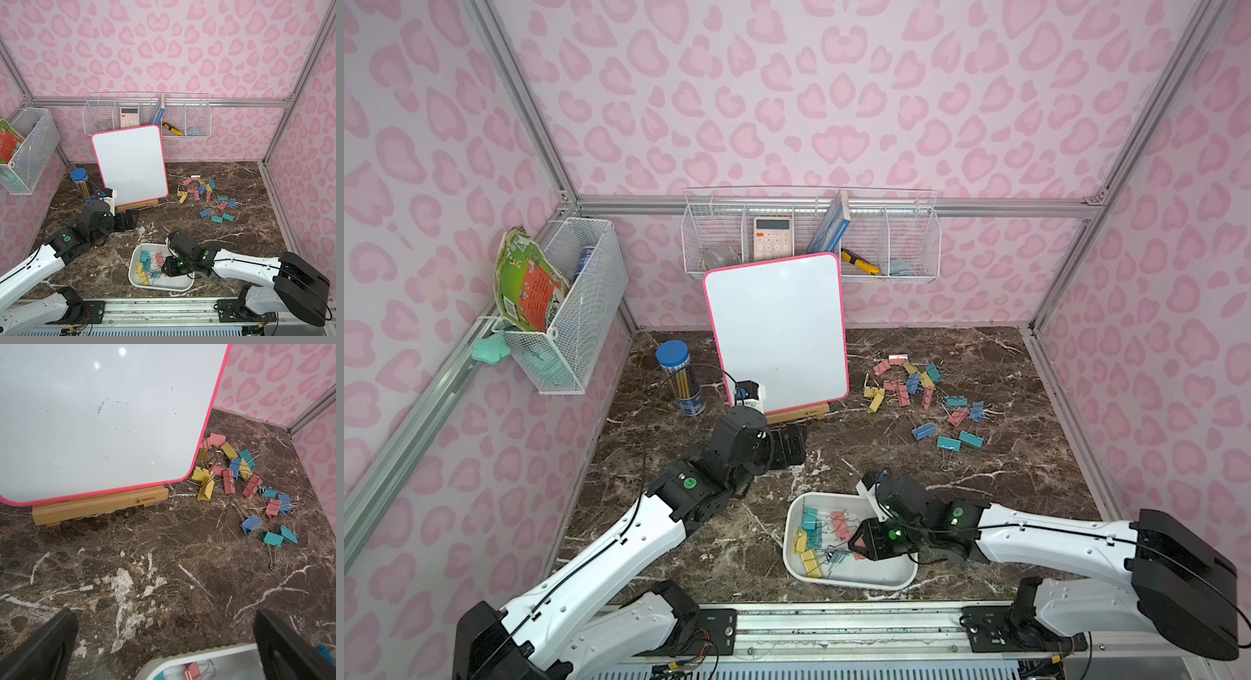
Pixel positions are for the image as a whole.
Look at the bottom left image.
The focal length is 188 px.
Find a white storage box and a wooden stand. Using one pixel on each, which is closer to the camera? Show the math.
White storage box: pixel (193, 656), depth ~ 22.4 cm
Wooden stand: pixel (100, 507), depth ~ 26.4 cm
Compare the depths: 22.4 < 26.4
Answer: white storage box
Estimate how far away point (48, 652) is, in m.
0.071
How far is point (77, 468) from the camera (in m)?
0.233
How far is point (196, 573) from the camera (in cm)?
33.8
